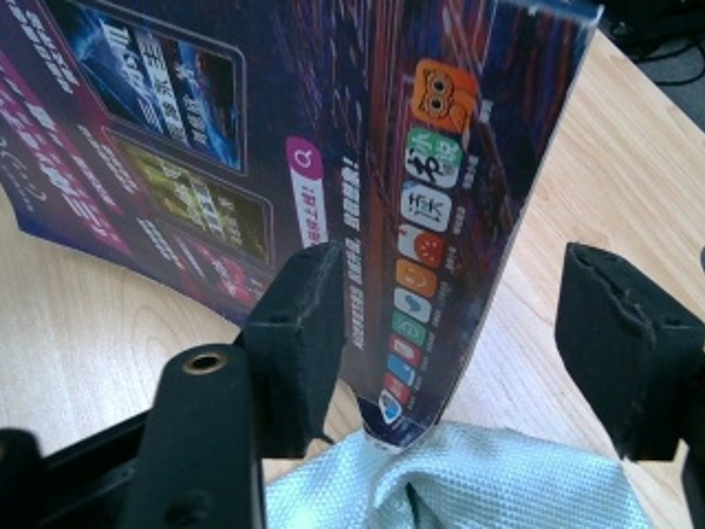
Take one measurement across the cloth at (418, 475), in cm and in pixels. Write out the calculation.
Actual size ≈ 17.5 cm
Endpoints: (284, 477), (621, 474)
Size in pixels = √((621 - 284)² + (477 - 474)²) = 337 px
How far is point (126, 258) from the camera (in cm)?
25.9
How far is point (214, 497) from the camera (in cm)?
4.8
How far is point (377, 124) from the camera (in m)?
0.117
